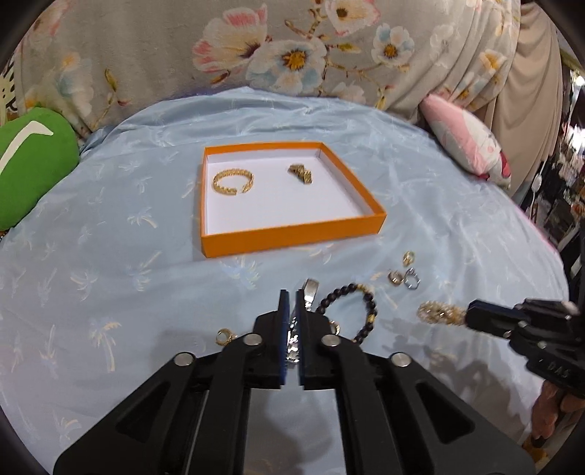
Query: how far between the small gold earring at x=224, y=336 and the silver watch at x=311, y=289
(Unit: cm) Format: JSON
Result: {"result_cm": 8.5}
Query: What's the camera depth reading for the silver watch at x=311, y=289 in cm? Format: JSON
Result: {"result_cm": 19.5}
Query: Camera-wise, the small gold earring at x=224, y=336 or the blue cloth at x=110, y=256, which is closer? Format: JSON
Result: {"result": "small gold earring"}
